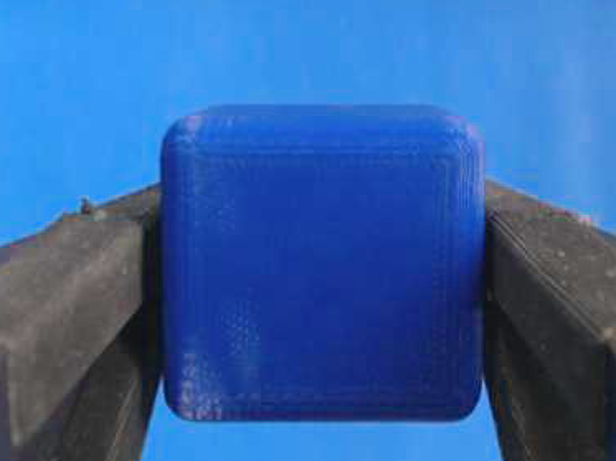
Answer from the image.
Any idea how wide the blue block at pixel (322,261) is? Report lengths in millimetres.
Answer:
Roughly 42 millimetres.
